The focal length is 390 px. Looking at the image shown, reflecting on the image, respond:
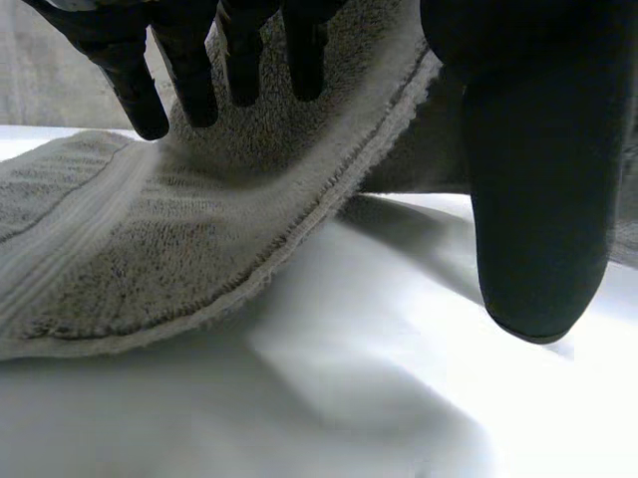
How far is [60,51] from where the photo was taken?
550mm

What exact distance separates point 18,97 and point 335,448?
64.3cm

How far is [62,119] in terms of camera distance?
578 mm

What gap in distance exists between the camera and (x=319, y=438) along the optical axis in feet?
0.47

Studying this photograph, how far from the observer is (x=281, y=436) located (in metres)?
0.14

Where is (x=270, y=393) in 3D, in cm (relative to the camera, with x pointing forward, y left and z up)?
(15.8, 2.0, -6.1)

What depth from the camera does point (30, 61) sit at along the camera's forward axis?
0.53 m

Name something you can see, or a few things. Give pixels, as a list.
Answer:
- towel [200, 229]

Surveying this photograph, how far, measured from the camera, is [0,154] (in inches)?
17.32

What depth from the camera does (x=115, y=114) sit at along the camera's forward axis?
619 mm

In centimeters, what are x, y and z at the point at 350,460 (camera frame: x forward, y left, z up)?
(13.5, -1.1, -7.6)

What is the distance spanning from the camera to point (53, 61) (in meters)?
0.55

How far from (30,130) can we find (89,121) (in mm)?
86
